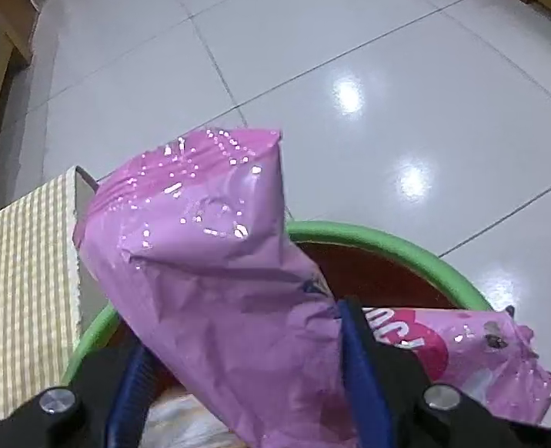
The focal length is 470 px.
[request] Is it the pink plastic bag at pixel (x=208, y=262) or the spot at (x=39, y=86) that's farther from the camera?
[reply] spot at (x=39, y=86)
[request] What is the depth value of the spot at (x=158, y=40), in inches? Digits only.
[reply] 59
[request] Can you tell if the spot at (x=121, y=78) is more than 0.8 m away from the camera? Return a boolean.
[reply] true
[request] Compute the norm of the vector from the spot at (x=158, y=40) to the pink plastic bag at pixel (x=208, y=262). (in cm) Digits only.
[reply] 158
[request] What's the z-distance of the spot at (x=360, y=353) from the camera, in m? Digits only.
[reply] 0.10
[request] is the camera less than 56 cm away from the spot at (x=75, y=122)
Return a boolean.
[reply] false
